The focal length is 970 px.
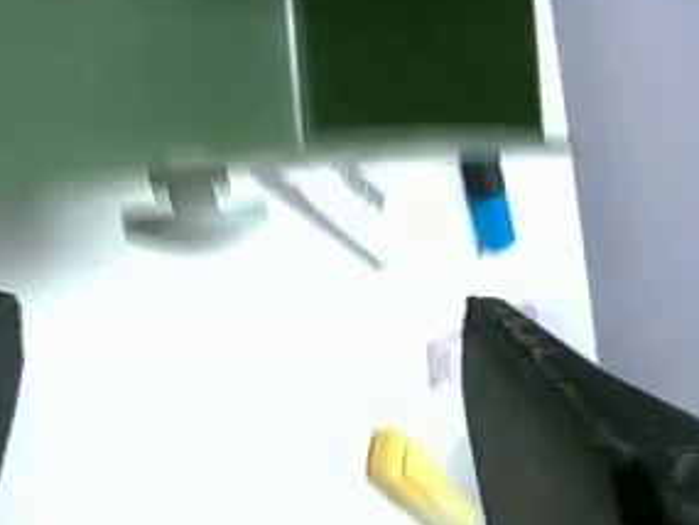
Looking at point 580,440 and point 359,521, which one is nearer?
point 580,440

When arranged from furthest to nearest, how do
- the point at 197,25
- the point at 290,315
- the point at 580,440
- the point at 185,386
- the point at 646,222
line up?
1. the point at 646,222
2. the point at 290,315
3. the point at 185,386
4. the point at 197,25
5. the point at 580,440

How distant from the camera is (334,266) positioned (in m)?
0.404

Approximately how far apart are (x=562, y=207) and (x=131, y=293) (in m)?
0.457

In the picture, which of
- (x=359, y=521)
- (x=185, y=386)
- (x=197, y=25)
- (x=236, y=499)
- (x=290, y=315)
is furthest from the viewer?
(x=359, y=521)

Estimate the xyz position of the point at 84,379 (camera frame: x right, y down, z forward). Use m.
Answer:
(-0.077, 0.033, 0.274)

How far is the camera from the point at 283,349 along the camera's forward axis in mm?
369

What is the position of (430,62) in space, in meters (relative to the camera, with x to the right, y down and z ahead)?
(0.018, -0.044, 0.213)

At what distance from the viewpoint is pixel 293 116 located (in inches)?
9.14

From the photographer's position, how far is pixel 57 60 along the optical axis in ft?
0.559

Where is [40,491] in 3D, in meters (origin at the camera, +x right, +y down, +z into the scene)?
(-0.084, 0.062, 0.259)

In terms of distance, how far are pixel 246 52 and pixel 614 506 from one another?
155 millimetres

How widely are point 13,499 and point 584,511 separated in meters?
0.195

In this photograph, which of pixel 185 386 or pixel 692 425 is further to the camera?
pixel 185 386

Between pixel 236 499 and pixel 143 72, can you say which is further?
pixel 236 499

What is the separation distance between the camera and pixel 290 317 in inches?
14.69

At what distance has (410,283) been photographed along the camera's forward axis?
47.1 centimetres

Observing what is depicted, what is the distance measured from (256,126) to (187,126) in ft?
0.077

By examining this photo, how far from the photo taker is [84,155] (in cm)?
17.6

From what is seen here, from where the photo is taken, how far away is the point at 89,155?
0.581 ft

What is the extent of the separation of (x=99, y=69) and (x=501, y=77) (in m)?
0.084

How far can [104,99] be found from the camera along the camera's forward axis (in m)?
0.180

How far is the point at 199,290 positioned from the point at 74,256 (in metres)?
0.060
